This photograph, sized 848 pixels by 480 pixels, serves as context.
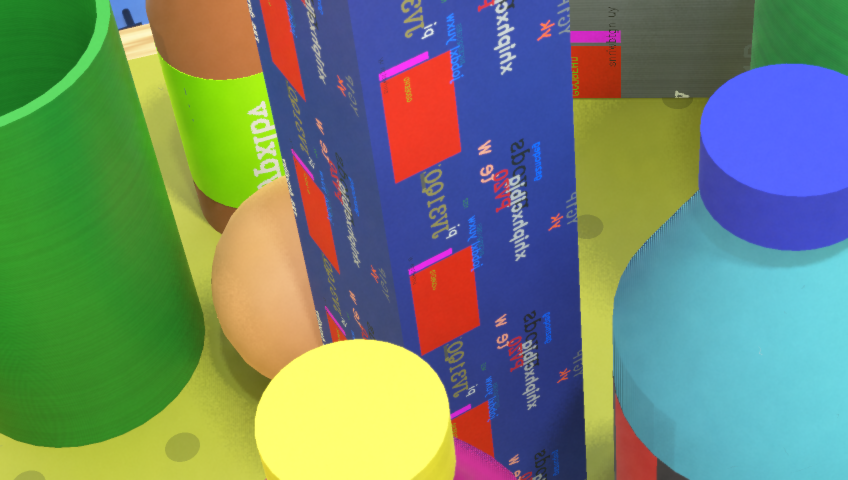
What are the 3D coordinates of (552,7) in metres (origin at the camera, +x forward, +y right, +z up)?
(0.298, 0.022, 0.040)

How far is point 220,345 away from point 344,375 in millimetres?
200

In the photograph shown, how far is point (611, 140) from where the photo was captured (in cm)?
50.3

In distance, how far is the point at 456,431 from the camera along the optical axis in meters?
0.37

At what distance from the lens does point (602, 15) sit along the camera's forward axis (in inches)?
19.26

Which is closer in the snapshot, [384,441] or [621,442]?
[384,441]

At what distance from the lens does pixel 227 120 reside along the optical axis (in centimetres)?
45.2

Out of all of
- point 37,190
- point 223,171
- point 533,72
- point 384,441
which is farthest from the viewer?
point 223,171

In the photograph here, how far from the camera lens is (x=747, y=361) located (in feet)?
0.96

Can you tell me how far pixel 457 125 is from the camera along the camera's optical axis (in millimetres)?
305

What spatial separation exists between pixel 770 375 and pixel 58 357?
7.72 inches

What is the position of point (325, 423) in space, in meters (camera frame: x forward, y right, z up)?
(0.265, -0.015, -0.028)

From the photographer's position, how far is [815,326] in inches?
11.32

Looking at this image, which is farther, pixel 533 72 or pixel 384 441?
pixel 533 72

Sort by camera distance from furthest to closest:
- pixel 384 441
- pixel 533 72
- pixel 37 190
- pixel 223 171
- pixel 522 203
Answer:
pixel 223 171 > pixel 37 190 > pixel 522 203 > pixel 533 72 > pixel 384 441

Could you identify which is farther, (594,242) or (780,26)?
(594,242)

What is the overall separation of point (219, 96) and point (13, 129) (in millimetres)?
87

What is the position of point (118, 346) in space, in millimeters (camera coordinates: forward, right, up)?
(427, -75, -26)

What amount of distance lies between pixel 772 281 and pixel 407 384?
0.211 ft

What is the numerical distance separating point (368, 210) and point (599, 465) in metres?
0.14

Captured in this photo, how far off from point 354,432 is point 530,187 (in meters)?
0.08

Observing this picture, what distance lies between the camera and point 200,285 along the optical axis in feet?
1.58

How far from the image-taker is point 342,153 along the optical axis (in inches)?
12.41
